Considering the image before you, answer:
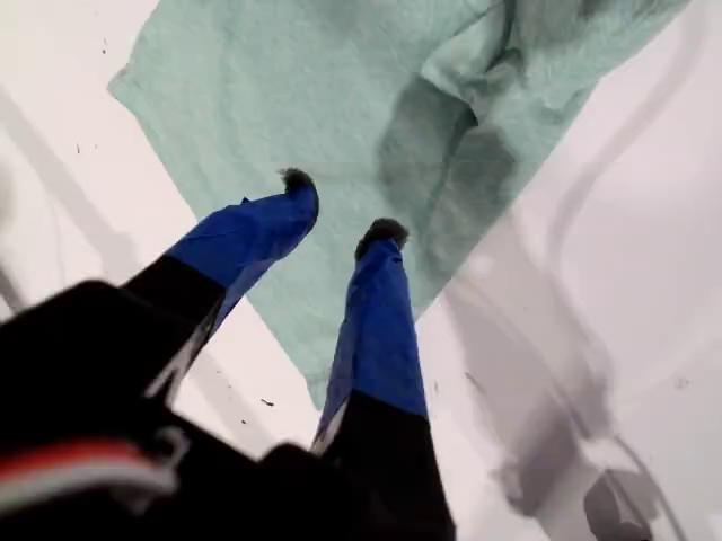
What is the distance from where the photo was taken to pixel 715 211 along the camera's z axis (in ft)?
0.79

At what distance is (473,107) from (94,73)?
27.2 cm

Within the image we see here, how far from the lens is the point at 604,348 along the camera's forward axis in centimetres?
27.8

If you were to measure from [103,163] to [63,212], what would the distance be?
0.07 m

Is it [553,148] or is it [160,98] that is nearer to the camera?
[553,148]

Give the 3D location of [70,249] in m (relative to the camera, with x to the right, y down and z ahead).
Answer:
(-0.230, -0.017, 0.448)

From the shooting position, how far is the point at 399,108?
285 millimetres

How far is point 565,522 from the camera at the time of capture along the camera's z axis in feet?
1.02

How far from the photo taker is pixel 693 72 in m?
0.23

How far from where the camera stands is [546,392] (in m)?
0.30

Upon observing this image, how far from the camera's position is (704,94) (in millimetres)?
232

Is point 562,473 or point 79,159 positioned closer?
point 562,473

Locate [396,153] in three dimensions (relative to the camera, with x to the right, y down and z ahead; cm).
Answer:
(2.1, -6.3, 29.5)

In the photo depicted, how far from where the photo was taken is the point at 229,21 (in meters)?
0.32

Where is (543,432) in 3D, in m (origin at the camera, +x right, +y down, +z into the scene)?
(0.101, 0.088, 0.303)

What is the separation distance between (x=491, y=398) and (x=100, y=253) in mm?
311

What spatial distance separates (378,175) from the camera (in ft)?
1.00

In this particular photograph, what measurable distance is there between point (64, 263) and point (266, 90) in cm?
25.1

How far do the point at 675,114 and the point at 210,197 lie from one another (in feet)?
0.87

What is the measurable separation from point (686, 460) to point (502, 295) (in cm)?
11.8
